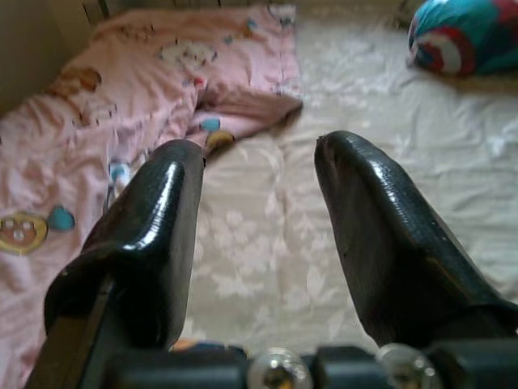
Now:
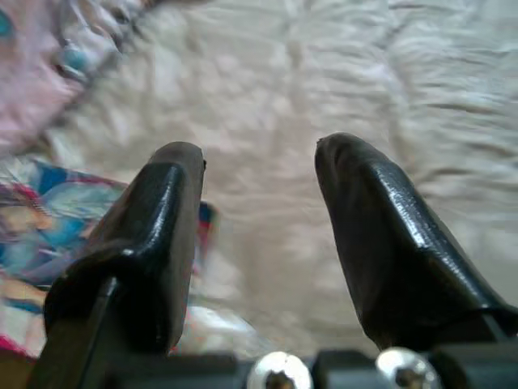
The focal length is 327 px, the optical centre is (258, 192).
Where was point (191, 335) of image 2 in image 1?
out of view
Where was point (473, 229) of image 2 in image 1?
hidden
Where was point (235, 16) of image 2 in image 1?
[233, 176]
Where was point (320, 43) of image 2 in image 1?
[300, 188]
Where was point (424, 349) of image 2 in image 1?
on the gripper
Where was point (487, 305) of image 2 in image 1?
on the gripper
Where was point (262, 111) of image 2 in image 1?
[266, 255]
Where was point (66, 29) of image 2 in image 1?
hidden
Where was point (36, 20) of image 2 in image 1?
[91, 214]
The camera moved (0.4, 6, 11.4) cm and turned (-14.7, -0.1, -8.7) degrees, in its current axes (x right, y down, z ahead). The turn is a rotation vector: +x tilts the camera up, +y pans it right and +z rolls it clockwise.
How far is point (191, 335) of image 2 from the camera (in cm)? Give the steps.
Same point in image 1: out of view, so can't triangulate
Depth ≈ 23.2 cm
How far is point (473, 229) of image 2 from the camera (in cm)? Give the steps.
Same point in image 1: hidden, so can't triangulate
Depth ≈ 30.4 cm
